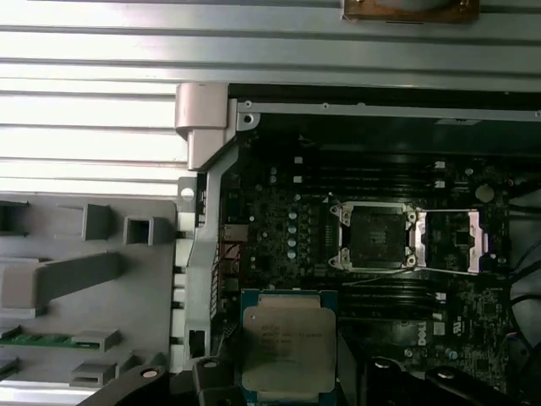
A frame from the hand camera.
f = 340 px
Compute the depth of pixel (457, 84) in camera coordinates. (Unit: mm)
384 millimetres.
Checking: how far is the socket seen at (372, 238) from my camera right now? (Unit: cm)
35.6 centimetres.
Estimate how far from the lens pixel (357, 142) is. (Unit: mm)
336 millimetres.
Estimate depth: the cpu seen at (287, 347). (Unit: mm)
151 millimetres.
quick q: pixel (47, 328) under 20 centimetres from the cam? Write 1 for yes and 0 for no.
0
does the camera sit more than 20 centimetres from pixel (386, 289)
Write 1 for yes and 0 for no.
1
